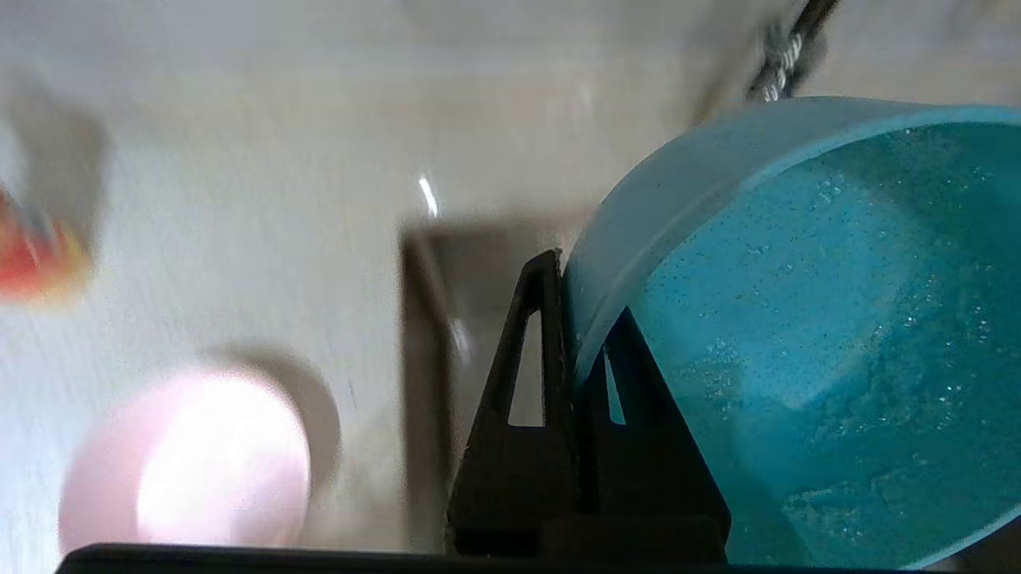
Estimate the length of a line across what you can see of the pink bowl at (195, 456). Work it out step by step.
Actual size: about 14.8 cm
Edge pixels: (74, 461), (309, 452)
Size in the image = sqrt((309 - 74)^2 + (461 - 452)^2) = 235 px
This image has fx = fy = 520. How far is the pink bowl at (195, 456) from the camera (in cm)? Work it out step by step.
Distance from the camera = focal length * actual size / size in the image = 520 * 14.8 / 235 = 32.7 cm
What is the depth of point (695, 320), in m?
0.160
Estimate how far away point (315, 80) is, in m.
0.436
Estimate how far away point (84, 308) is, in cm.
36.9
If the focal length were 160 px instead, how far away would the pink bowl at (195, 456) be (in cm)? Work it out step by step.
Distance from the camera = focal length * actual size / size in the image = 160 * 14.8 / 235 = 10.1 cm
